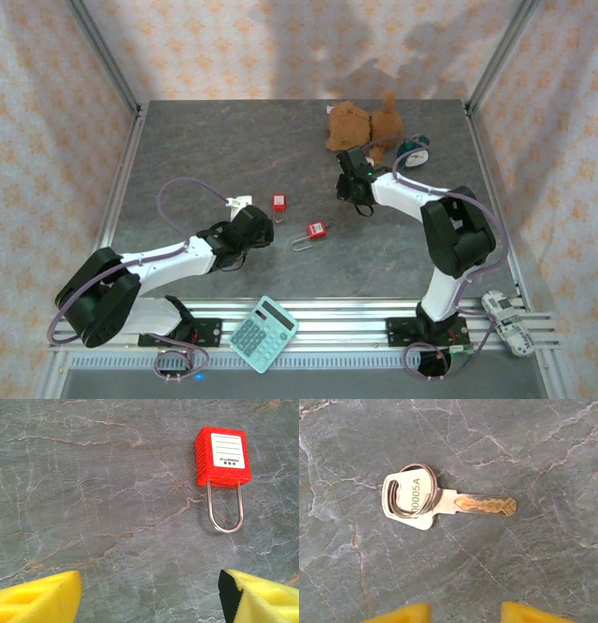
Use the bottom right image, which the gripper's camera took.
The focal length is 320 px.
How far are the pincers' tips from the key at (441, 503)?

0.048 m

